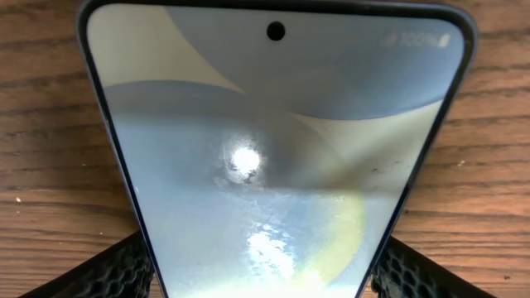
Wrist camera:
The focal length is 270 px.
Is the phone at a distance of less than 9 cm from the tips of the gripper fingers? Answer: yep
